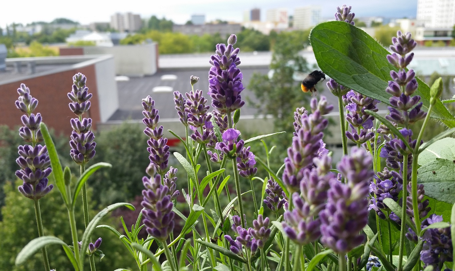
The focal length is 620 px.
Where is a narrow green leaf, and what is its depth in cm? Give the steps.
Pixel: (55, 162)
Edges: (42, 122), (67, 206)
Span in pixels = sqrt((67 - 42)^2 + (206 - 122)^2) = 88 px
Real span ≈ 3.6 cm
Distance = focal length * real span / span in pixels = 620 * 3.6 / 88 = 25.4 cm
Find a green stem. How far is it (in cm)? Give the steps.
Pixel: (415, 173)
Edges: (417, 235), (430, 103)
Span in pixels = sqrt((430 - 417)^2 + (235 - 103)^2) = 133 px
Real span ≈ 5.5 cm
Distance = focal length * real span / span in pixels = 620 * 5.5 / 133 = 25.6 cm
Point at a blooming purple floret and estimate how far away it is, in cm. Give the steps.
Pixel: (31, 153)
Edges: (24, 84), (36, 199)
Span in pixels = sqrt((36 - 24)^2 + (199 - 84)^2) = 116 px
Real span ≈ 4.8 cm
Distance = focal length * real span / span in pixels = 620 * 4.8 / 116 = 25.7 cm
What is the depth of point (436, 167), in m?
0.263
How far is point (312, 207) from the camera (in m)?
0.251
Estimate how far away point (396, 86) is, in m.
0.258
